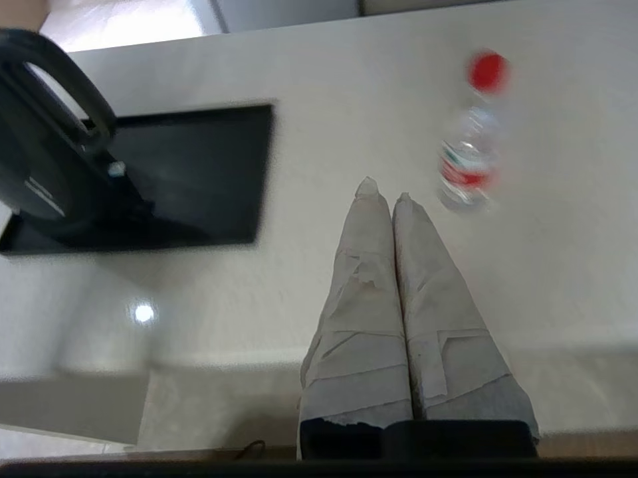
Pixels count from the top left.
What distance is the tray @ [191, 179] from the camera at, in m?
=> Around 0.586 m.
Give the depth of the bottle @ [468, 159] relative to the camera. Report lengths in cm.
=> Around 40.8 cm.
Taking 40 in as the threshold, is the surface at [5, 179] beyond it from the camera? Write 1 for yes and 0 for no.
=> 0
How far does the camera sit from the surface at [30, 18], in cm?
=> Around 237.1 cm.
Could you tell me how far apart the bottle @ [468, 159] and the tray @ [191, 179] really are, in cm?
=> Around 36.2 cm.
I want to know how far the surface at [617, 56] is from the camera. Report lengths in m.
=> Around 0.578 m.
